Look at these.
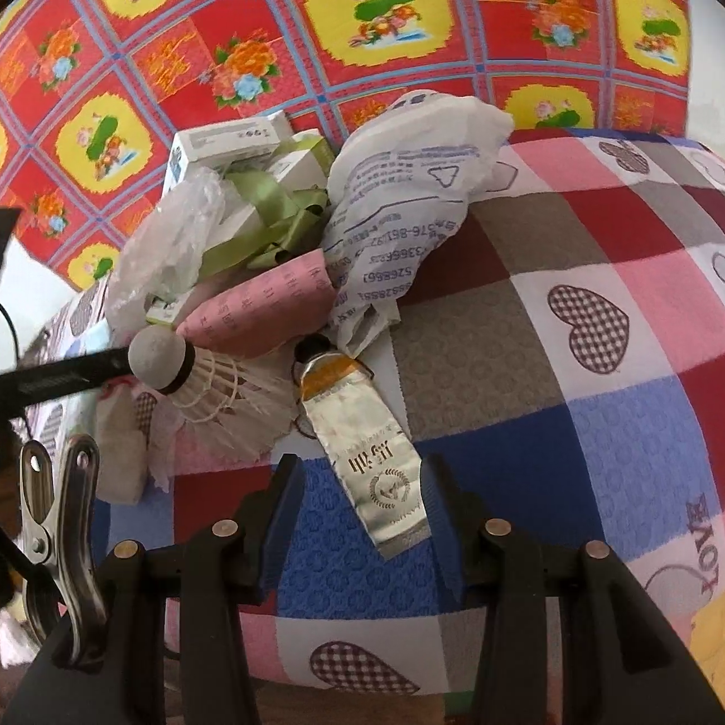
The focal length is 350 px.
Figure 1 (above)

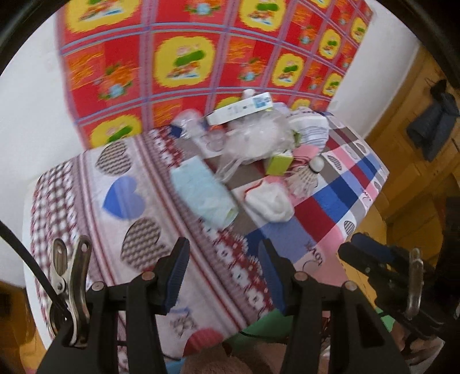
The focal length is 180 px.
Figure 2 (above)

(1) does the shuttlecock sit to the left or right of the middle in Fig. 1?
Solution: left
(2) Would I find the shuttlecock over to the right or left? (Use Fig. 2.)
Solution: right
